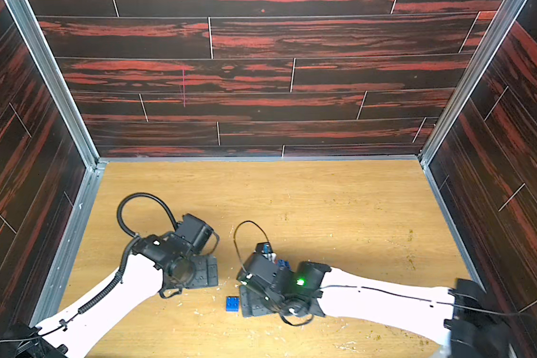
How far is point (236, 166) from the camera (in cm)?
121.6
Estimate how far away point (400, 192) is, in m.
1.134
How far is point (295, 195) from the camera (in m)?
1.128
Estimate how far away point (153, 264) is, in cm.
55.1
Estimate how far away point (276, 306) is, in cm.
62.6
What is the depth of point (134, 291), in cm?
51.3
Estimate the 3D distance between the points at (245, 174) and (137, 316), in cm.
55.6
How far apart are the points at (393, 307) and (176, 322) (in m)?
0.574
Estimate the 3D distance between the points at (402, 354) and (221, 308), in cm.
45.0
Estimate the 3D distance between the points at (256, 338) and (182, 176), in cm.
57.8
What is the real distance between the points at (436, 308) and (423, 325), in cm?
2.7
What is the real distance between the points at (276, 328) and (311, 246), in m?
0.262
